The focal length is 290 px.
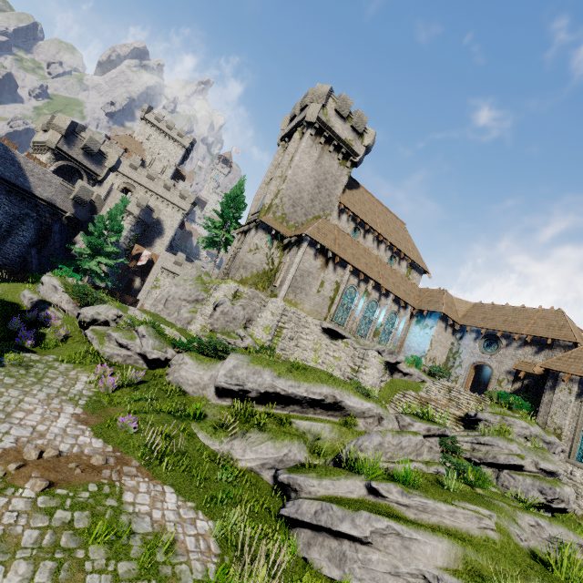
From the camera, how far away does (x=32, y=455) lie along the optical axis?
6.32 metres

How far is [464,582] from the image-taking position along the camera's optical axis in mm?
5551

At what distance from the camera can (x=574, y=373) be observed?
1834 centimetres

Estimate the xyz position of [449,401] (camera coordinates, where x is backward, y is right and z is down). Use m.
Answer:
(-21.69, 11.76, 8.17)

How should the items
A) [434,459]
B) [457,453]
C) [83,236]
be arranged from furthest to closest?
[83,236] → [457,453] → [434,459]

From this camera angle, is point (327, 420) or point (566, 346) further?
point (566, 346)

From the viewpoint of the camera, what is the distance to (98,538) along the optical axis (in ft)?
17.0

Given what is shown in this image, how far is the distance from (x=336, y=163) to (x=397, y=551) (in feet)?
94.9

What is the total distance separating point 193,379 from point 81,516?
7.41m

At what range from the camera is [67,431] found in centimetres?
780

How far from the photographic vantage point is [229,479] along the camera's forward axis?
8.57 meters

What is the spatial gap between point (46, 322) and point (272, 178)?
788 inches

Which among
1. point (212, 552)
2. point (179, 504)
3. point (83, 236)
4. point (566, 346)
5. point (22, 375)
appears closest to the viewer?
point (212, 552)

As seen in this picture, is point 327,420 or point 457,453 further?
point 457,453

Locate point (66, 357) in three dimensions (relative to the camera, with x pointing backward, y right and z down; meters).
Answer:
(-12.43, -9.61, 2.82)

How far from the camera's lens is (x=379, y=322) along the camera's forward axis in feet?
92.3

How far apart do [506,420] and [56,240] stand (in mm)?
39511

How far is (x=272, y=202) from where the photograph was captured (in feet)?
84.9

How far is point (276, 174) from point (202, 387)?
20.7 m

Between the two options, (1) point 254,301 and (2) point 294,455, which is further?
(1) point 254,301

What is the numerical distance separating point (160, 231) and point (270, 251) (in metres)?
36.9

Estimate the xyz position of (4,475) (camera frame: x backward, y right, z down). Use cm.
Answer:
(-562, -554, 356)

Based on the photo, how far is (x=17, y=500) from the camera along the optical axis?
207 inches
